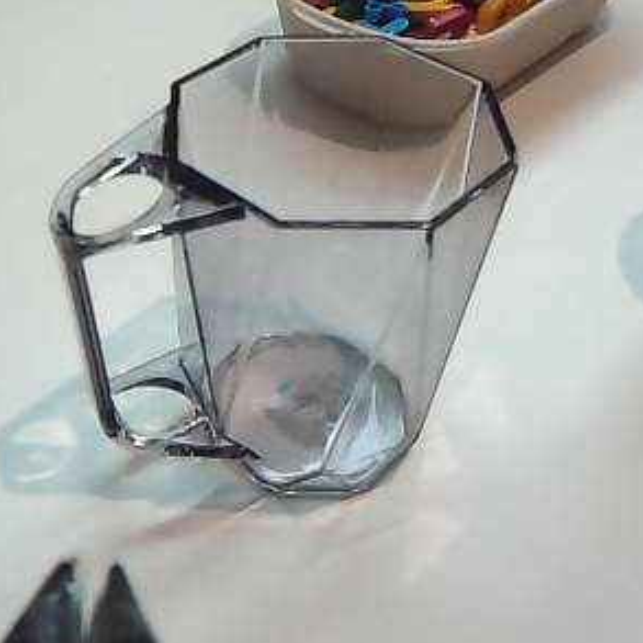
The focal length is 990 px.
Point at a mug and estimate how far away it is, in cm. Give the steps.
Location: (328, 176)
Opposite edges: (186, 455), (339, 39)
Apparent span = √((339 − 186)² + (455 − 39)²) = 443 px
Real span ≈ 11.5 cm
Distance from the camera = focal length × real span ÷ apparent span = 990 × 11.5 ÷ 443 = 25.7 cm
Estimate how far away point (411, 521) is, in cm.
26.3
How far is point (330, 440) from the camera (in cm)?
25.6
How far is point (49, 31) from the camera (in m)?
0.47
